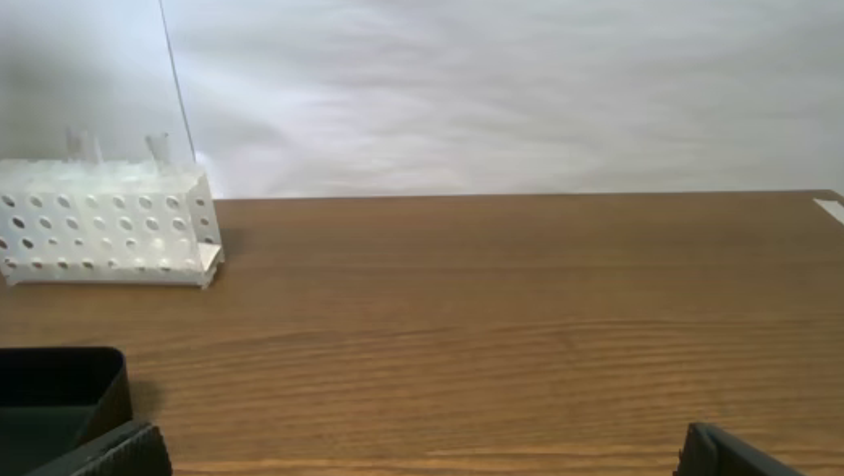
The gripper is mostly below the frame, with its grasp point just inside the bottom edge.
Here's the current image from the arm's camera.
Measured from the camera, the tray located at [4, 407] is 34 cm away.
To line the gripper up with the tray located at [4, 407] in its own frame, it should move 27 cm left and 15 cm down.
